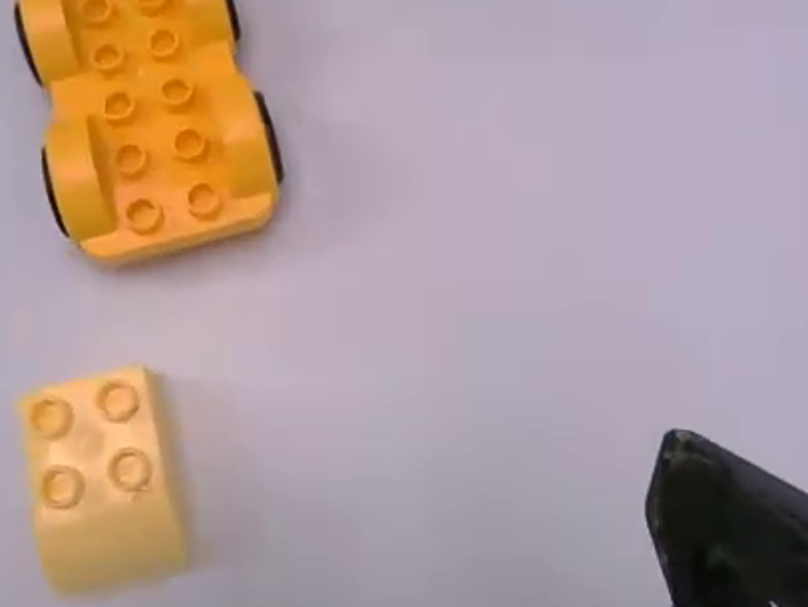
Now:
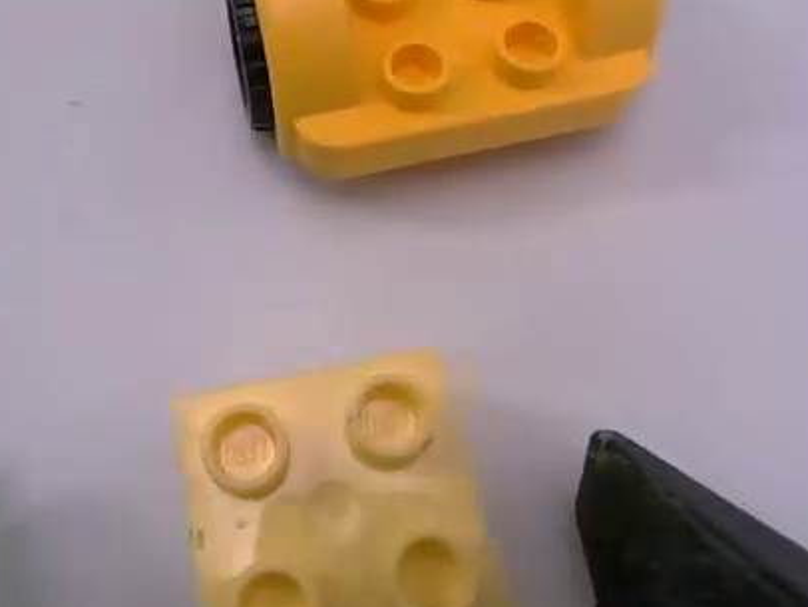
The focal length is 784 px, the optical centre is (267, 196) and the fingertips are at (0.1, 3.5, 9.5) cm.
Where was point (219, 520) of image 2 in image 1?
[37, 449]
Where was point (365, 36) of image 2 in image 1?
[118, 190]
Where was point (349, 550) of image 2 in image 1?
[94, 458]
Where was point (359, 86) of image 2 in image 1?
[114, 222]
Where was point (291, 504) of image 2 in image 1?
[70, 439]
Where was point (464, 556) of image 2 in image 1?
[145, 457]
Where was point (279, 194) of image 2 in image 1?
[81, 272]
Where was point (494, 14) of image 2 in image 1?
[189, 176]
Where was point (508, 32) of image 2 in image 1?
[190, 191]
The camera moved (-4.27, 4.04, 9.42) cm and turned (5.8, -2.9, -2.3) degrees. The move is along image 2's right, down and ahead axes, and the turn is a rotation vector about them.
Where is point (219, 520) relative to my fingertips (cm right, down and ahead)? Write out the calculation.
Match in image 1: (37, 449)
Lens distortion: small
Corrected for the turn = (37, 449) rotated by (-5.8, 2.9, 2.3) degrees = (60, 527)
Parallax in x = 60 - 219 = -159 px
Pixels from centre = 60 - 267 = -207 px
Depth = (focal length × move right - pixels from centre × move ahead) / parallax = (784 × (-4.27) - (-207) × 9.42) / (-159) = (-3347.68 - (-1949.94)) / (-159) = -1397.74 / (-159) = 8.8 cm
Right of the camera = (x - centre x) × depth / focal length = (219 - 267) × 8.8 / 784 = -0.5 cm
Down from the camera = (y - centre y) × depth / focal length = (520 - 196) × 8.8 / 784 = 3.6 cm
Offset = (right, down, depth) - fingertips = (-0.5, 3.6, 8.8) - (0.1, 3.5, 9.5) = (-0.6, 0.1, -0.7) cm
If I closed now, would that point be between the fingertips? yes
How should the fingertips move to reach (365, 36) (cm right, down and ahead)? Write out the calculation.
Match in image 1: (118, 190)
Lens distortion: small
Corrected for the turn = (118, 190) rotated by (-5.8, 2.9, 2.3) degrees = (157, 264)
Parallax in y = 264 - 36 = 228 px
Pixels from centre = 264 - 196 = 68 px
Depth = (focal length × move down - pixels from centre × move ahead) / parallax = (784 × 4.04 - 68 × 9.42) / 228 = (3167.36 - 640.56) / 228 = 2526.8 / 228 = 11.1 cm
Right of the camera = (x - centre x) × depth / focal length = (365 - 267) × 11.1 / 784 = 1.4 cm
Down from the camera = (y - centre y) × depth / focal length = (36 - 196) × 11.1 / 784 = -2.3 cm
Offset = (right, down, depth) - fingertips = (1.4, -2.3, 11.1) - (0.1, 3.5, 9.5) = (1.3, -5.8, 1.6) cm
If I closed now, would that point be between the fingertips? no
